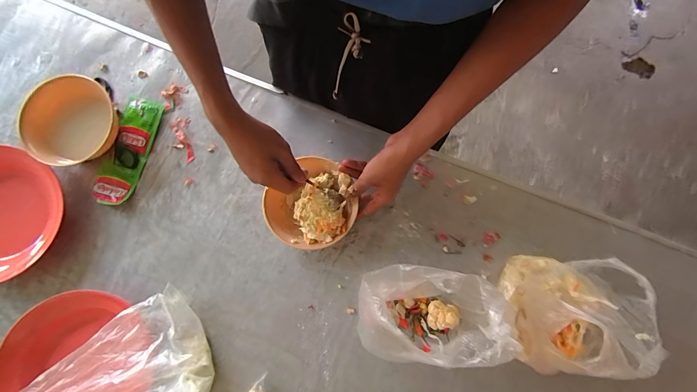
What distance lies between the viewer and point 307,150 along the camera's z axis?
22.11 inches

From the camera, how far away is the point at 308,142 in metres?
0.565

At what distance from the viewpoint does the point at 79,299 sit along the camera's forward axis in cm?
47.8

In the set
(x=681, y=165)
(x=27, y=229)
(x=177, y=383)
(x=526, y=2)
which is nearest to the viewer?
(x=526, y=2)

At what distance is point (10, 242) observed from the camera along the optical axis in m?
0.489

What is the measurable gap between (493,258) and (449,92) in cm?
29.8

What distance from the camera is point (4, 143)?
51.4 cm

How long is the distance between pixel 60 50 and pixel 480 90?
0.704 metres

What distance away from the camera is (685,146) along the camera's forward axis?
4.615 feet

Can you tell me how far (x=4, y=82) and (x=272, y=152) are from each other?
1.689ft

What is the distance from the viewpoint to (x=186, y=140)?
0.551 metres

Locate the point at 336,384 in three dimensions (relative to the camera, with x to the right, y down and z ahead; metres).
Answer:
(-0.018, 0.290, 0.486)

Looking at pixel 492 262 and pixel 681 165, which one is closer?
pixel 492 262

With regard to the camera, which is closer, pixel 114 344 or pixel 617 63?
pixel 114 344

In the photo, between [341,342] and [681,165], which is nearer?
[341,342]

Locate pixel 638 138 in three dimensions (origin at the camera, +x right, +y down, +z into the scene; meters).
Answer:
(1.308, -0.261, 1.427)

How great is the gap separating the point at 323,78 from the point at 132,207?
37.8 cm

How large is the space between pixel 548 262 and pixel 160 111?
0.686m

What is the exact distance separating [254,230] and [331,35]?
12.77 inches

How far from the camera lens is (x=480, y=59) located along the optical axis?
0.365 metres

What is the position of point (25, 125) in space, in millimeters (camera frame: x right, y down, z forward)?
(-502, -110, 491)

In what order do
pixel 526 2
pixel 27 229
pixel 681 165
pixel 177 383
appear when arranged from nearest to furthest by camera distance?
pixel 526 2 → pixel 177 383 → pixel 27 229 → pixel 681 165

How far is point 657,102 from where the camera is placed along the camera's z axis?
1469 millimetres
